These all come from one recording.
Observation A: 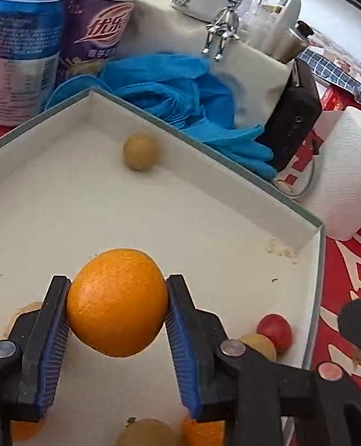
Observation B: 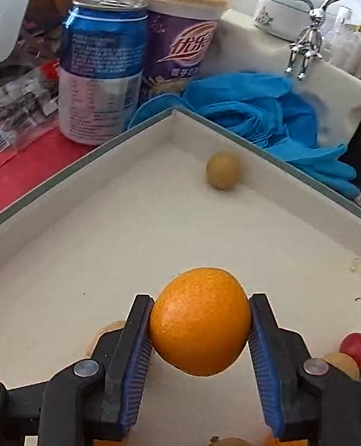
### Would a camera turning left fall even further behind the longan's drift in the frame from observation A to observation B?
Yes.

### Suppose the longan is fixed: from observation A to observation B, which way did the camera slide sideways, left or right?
Left.

